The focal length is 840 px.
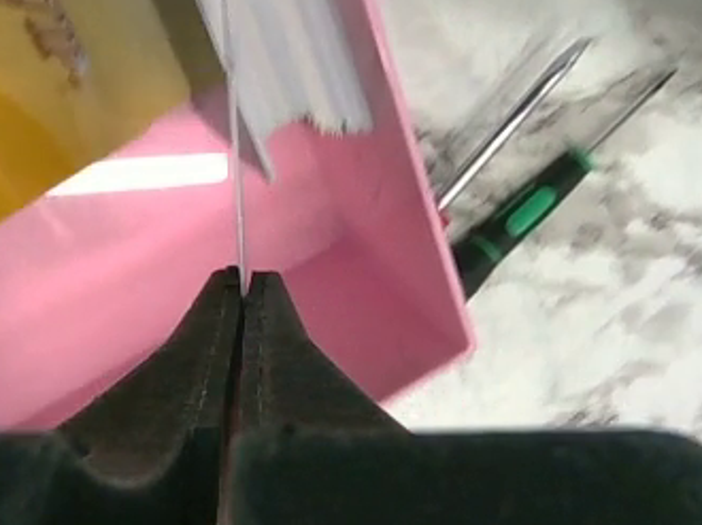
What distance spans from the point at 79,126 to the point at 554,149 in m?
0.18

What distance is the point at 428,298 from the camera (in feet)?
0.75

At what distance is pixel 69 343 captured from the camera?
0.25m

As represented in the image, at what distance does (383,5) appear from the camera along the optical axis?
0.25 meters

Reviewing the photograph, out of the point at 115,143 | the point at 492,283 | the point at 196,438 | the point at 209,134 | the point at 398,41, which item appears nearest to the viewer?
the point at 196,438

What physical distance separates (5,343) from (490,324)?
0.18 meters

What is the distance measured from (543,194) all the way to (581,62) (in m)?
0.05

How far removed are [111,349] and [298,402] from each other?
7.06 inches

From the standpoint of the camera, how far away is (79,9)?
19.1 cm

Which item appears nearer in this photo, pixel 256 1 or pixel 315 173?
pixel 256 1

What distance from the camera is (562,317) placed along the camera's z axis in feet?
1.16

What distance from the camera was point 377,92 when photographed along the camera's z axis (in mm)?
184

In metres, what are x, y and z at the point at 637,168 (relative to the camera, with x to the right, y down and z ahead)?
(0.112, -0.037, 0.333)

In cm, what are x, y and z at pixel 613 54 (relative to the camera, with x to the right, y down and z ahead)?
(9.4, -7.5, 30.1)

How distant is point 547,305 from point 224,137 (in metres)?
0.17

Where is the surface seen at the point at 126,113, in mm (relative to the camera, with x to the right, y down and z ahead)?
(-58, -38, 209)

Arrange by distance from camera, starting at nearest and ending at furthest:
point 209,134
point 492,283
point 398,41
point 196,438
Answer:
1. point 196,438
2. point 209,134
3. point 398,41
4. point 492,283

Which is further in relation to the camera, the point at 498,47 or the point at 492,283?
the point at 492,283

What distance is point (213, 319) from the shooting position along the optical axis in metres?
0.12

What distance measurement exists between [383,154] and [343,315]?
0.203 ft

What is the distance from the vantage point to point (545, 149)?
1.004ft

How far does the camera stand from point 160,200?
23.9 cm

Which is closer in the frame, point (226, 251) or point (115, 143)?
point (115, 143)
